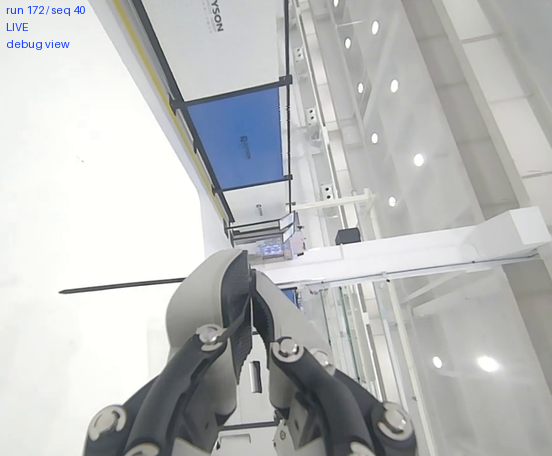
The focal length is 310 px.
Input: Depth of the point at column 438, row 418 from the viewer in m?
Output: 3.86 metres
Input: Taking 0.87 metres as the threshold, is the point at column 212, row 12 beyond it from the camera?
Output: yep
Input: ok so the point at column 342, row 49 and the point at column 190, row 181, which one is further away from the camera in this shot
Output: the point at column 342, row 49
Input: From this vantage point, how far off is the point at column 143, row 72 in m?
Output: 2.01 metres
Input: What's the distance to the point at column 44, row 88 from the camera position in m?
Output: 0.25 metres
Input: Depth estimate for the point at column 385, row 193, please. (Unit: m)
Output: 5.21 metres
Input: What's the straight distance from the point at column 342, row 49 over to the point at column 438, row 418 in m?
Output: 6.68 metres
